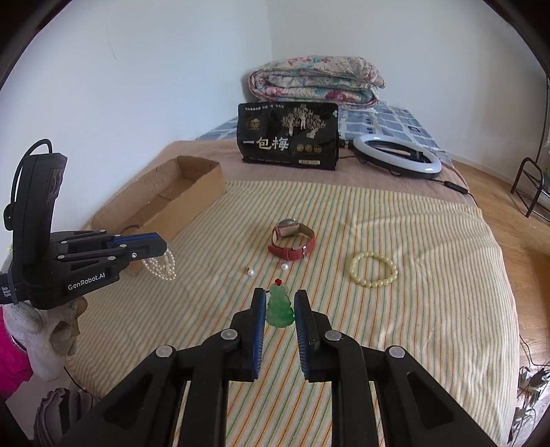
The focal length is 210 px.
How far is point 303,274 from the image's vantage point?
256 millimetres

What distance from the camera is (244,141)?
45.9 cm

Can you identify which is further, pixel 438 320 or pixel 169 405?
pixel 438 320

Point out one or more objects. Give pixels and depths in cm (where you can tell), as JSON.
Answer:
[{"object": "pendant", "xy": [280, 308], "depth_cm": 11.4}, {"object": "pearls", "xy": [160, 268]}]

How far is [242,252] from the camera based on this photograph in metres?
0.292

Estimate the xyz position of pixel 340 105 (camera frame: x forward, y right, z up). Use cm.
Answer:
(94.0, 34.6, 72.3)

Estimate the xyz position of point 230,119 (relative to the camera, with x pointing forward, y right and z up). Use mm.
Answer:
(990, -249, 642)

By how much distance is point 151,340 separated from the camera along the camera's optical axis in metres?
0.206

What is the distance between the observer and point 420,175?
1.250 feet

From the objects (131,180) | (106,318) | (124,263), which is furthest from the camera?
(131,180)

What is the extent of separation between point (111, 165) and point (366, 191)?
0.705 meters

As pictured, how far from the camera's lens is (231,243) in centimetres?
30.5

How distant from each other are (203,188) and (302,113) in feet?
0.841

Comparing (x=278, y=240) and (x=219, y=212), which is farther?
(x=219, y=212)

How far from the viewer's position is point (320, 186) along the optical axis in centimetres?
38.2

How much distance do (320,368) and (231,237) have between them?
0.881ft

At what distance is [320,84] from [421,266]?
108.0 centimetres

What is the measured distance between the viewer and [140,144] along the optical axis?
561 millimetres
